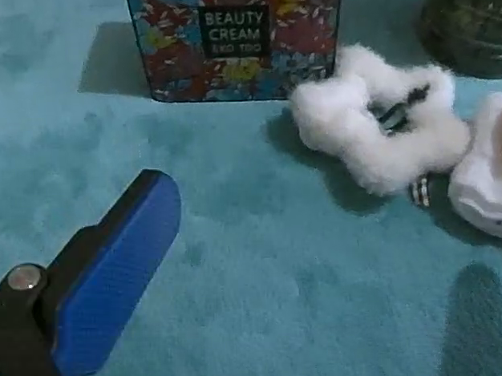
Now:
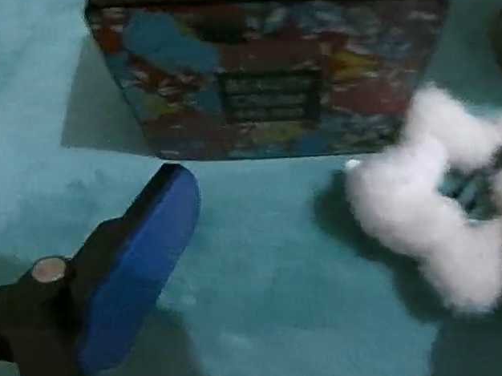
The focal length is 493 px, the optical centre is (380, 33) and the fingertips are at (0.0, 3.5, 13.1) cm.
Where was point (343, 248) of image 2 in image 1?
[288, 157]
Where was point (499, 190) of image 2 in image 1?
[413, 118]
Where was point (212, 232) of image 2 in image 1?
[187, 143]
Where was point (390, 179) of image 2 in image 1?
[319, 92]
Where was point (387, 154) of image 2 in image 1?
[320, 81]
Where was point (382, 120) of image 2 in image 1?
[317, 60]
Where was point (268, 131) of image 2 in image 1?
[235, 68]
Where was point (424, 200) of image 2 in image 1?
[345, 107]
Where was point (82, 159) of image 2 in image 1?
[96, 99]
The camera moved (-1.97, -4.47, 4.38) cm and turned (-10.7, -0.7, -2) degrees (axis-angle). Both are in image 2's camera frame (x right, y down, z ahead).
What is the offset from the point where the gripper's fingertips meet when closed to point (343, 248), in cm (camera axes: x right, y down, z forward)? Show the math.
Same point in image 1: (288, 157)
Lens distortion: significant, but it mostly cancels in the depth
With the camera's turn undone = (288, 157) rotated by (10.7, 0.7, 2) degrees = (294, 59)
Parallax in y = 59 − 248 = -189 px
Pixels from centre = 59 − 33 = 26 px
Depth = (focal length × move down − pixels from centre × move ahead) / parallax = (493 × (-4.47) − 26 × 4.38) / (-189) = (-2203.71 − 113.88) / (-189) = -2317.59 / (-189) = 12.3 cm
Right of the camera ≈ -1.0 cm
Down from the camera ≈ 5.7 cm
Offset = (right, down, depth) − fingertips = (-1.0, 5.7, 12.3) − (0.0, 3.5, 13.1) = (-1.0, 2.2, -0.8) cm
Between the fingers? no
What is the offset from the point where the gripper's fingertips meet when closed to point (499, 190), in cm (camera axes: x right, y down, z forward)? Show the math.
Same point in image 1: (413, 118)
Lens distortion: significant, but it mostly cancels in the depth
With the camera's turn undone = (413, 118) rotated by (10.7, 0.7, 2) degrees = (417, 26)
Parallax in y = 26 − 190 = -164 px
Pixels from centre = 26 − 33 = -7 px
Depth = (focal length × move down − pixels from centre × move ahead) / parallax = (493 × (-4.47) − (-7) × 4.38) / (-164) = (-2203.71 − (-30.66)) / (-164) = -2173.05 / (-164) = 13.3 cm
Right of the camera ≈ 3.4 cm
Down from the camera ≈ 4.5 cm
Offset = (right, down, depth) − fingertips = (3.4, 4.5, 13.3) − (0.0, 3.5, 13.1) = (3.4, 1.0, 0.2) cm
Between the fingers? maybe
